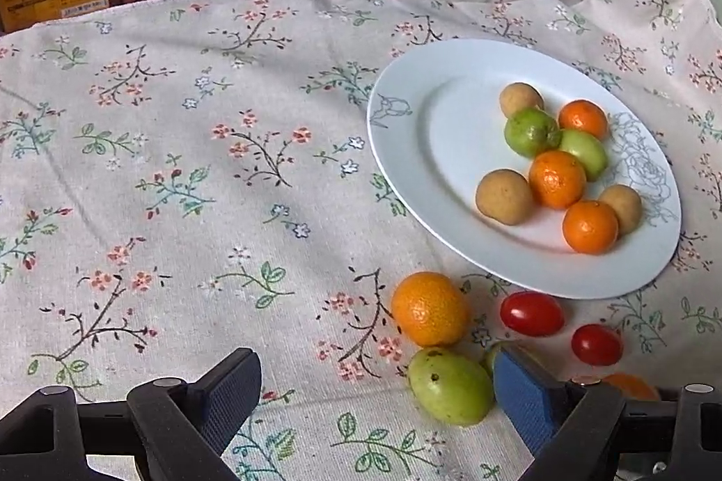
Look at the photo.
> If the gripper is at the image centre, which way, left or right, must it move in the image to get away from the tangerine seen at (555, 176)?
Left
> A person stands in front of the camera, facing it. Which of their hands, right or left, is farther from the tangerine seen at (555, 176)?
Right
